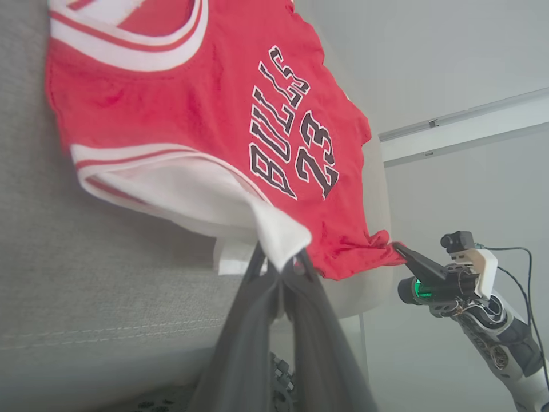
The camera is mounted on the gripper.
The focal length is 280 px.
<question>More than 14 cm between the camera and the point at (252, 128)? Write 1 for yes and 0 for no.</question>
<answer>1</answer>
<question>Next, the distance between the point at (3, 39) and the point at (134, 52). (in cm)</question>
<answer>5.6 cm</answer>
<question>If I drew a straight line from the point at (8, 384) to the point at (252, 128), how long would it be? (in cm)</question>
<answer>20.9 cm</answer>
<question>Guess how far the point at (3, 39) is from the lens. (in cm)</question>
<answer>11.3 cm</answer>
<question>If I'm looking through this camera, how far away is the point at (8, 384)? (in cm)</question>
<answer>11.8 cm</answer>
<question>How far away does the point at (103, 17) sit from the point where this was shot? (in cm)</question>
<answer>14.2 cm</answer>
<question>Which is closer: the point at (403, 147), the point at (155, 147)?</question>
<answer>The point at (155, 147)</answer>
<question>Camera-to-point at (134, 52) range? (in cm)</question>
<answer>15.3 cm</answer>
